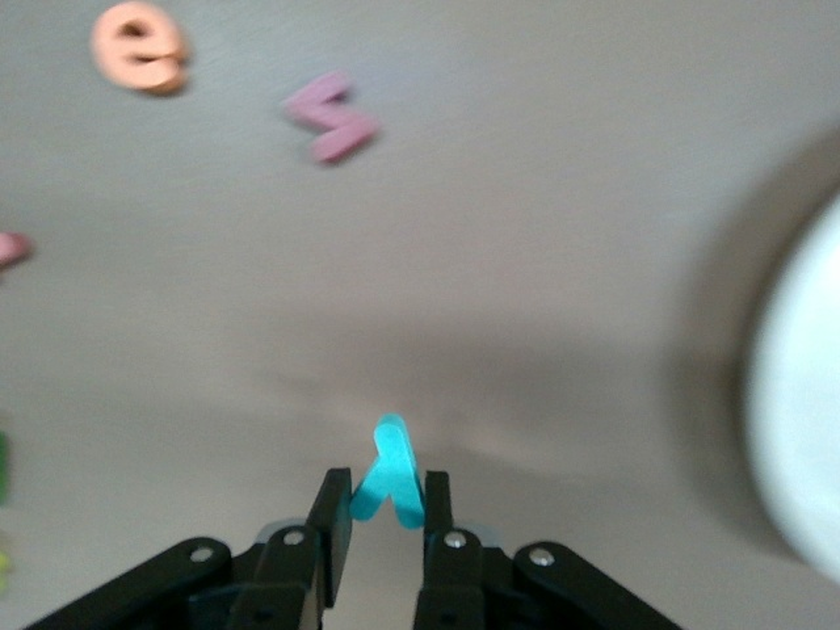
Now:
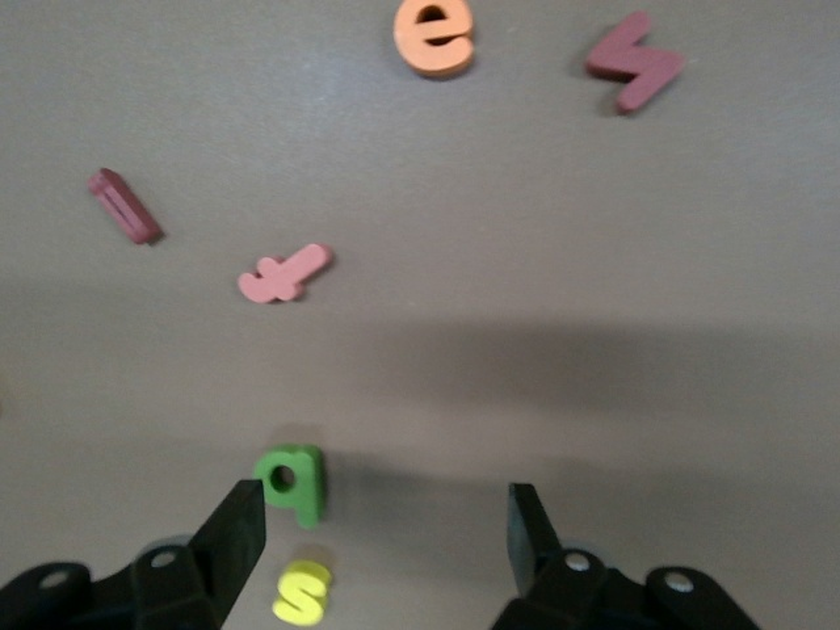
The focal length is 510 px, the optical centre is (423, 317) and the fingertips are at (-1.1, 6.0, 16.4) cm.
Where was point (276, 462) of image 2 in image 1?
out of view
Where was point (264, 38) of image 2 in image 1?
out of view
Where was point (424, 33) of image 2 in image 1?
[126, 47]
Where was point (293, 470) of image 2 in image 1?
out of view
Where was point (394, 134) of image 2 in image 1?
[95, 141]
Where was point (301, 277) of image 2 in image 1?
out of view
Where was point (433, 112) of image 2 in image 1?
[137, 126]
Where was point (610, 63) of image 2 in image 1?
[302, 114]
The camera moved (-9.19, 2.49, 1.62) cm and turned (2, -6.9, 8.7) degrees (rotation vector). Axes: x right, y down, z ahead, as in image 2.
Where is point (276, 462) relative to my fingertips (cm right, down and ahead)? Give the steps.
Match in image 1: out of view, so can't triangulate
Estimated depth ≈ 19.5 cm
Right of the camera = (x - centre x) · depth / focal length = (276 - 423) · 19.5 / 510 = -5.6 cm
Down from the camera = (y - centre y) · depth / focal length = (462 - 317) · 19.5 / 510 = 5.5 cm
Offset = (right, down, depth) - fingertips = (-5.6, 5.5, 19.5) - (-1.1, 6.0, 16.4) = (-4.5, -0.5, 3.1) cm
If I closed now, would that point be between the fingertips? no
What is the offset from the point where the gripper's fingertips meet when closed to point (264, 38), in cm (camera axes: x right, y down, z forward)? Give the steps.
Match in image 1: out of view, so can't triangulate
Estimated depth ≈ 17.6 cm
Right of the camera = (x - centre x) · depth / focal length = (264 - 423) · 17.6 / 510 = -5.5 cm
Down from the camera = (y - centre y) · depth / focal length = (38 - 317) · 17.6 / 510 = -9.6 cm
Offset = (right, down, depth) - fingertips = (-5.5, -9.6, 17.6) - (-1.1, 6.0, 16.4) = (-4.4, -15.6, 1.2) cm
If I closed now, would that point be between the fingertips? no
